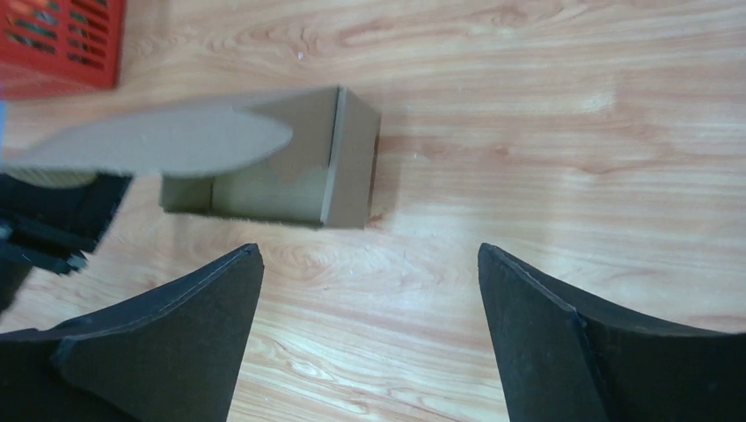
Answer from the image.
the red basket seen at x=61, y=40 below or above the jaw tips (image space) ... Above.
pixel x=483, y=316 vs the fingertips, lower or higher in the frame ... Lower.
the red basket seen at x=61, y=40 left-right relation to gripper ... Left.
